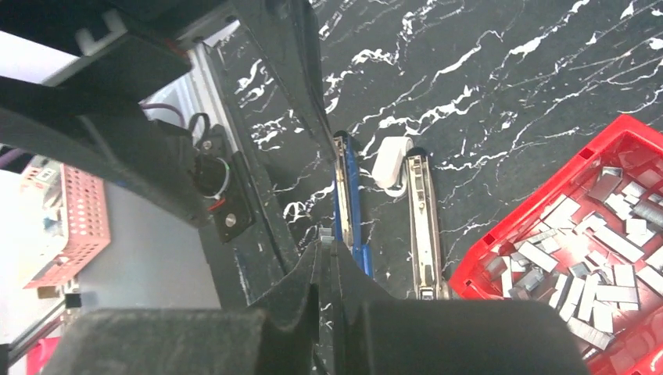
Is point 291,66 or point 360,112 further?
point 360,112

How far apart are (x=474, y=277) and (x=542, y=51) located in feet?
0.771

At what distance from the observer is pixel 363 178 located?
413 mm

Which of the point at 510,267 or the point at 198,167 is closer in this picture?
the point at 510,267

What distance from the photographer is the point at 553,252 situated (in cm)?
29.0

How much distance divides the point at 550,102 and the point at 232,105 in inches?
18.01

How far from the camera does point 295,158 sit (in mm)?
476

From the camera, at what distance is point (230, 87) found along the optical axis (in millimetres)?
585

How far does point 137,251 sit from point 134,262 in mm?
21

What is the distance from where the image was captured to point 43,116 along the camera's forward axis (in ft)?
0.412

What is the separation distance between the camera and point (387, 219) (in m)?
0.385

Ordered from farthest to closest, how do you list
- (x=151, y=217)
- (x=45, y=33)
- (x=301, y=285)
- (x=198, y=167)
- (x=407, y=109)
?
(x=151, y=217) → (x=198, y=167) → (x=407, y=109) → (x=45, y=33) → (x=301, y=285)

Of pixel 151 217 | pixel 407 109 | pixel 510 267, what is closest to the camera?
pixel 510 267

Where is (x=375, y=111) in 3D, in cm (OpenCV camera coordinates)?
(5.4, -9.9, 42.2)

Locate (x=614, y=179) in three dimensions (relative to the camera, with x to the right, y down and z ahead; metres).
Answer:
(0.231, -0.010, 0.275)

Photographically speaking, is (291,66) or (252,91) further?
(252,91)

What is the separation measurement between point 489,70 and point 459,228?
171 millimetres

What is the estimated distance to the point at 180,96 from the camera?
26.01 inches

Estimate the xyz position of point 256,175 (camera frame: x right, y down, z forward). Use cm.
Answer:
(-11.3, -2.3, 51.0)

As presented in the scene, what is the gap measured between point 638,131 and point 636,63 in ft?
0.400

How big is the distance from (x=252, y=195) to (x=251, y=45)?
0.266 meters

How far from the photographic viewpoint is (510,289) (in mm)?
290

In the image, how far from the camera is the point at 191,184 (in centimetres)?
19.0
